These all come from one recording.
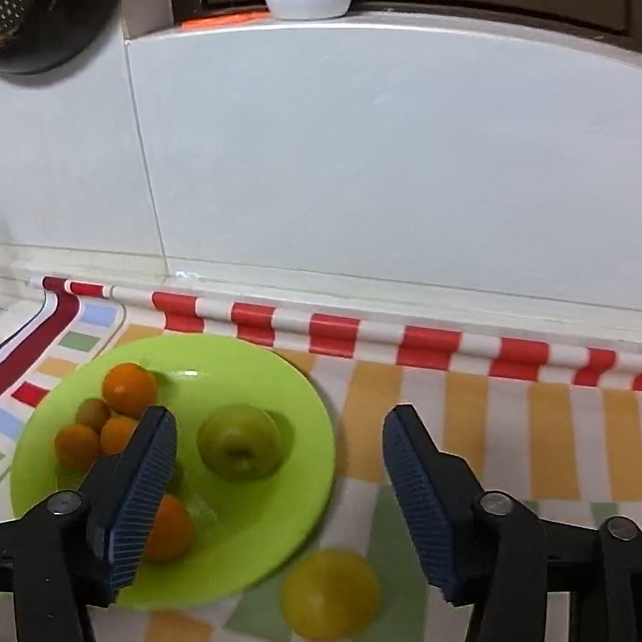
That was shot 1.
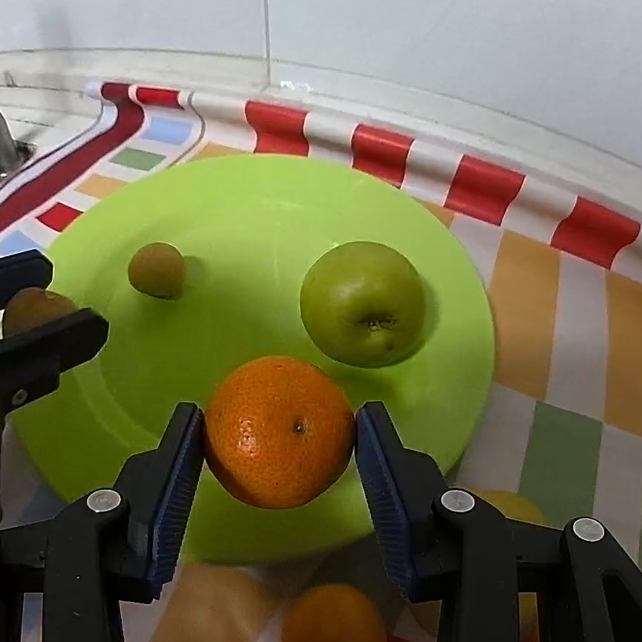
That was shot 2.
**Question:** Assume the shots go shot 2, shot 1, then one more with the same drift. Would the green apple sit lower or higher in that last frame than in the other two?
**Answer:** lower

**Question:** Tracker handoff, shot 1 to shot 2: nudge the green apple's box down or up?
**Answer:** up

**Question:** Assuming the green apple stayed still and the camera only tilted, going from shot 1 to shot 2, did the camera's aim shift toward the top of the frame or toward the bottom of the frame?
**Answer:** toward the bottom of the frame

